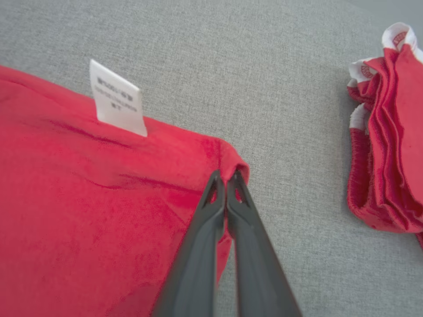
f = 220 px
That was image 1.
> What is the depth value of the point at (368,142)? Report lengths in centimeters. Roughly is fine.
17 centimetres
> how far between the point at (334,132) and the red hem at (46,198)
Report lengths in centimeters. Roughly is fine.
21 centimetres
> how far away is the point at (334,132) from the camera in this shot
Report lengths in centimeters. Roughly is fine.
18 centimetres
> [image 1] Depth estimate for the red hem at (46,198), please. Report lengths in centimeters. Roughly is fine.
13 centimetres
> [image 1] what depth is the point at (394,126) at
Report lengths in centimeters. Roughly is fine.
14 centimetres
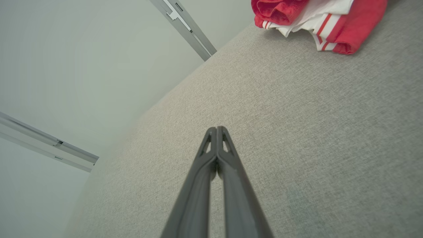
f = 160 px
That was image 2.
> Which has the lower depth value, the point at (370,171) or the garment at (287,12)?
The point at (370,171)
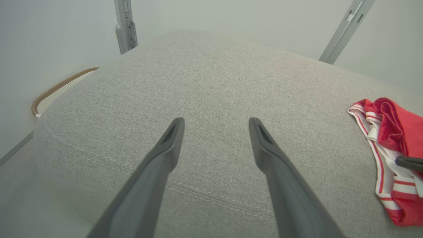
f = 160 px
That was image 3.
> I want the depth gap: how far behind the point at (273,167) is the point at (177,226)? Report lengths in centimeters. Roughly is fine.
11 centimetres
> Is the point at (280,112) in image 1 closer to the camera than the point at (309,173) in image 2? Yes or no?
No
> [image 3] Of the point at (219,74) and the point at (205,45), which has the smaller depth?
The point at (219,74)
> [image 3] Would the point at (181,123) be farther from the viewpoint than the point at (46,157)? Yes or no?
No
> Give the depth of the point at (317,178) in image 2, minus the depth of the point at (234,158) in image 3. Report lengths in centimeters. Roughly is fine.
-5 centimetres
